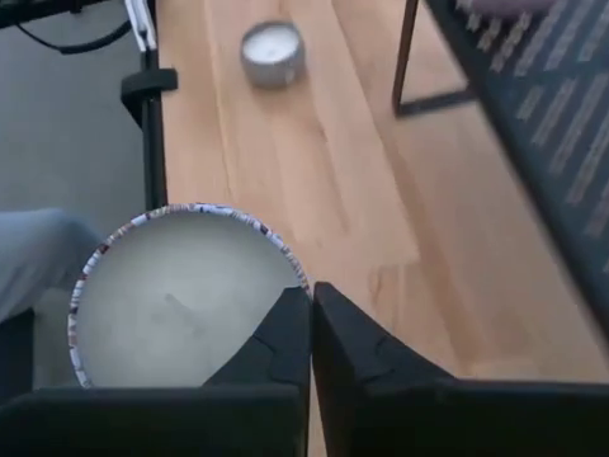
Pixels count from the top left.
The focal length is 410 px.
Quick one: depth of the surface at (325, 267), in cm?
32.0 cm or so.

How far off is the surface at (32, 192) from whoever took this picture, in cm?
Looks like 137.1 cm.

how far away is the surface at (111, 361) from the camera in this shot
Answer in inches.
Roughly 4.4 in from the viewpoint.

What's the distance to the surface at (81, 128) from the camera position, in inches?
58.2 in, roughly.

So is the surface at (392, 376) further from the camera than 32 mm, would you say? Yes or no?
Yes

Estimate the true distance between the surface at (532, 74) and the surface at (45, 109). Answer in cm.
Around 178.7 cm.

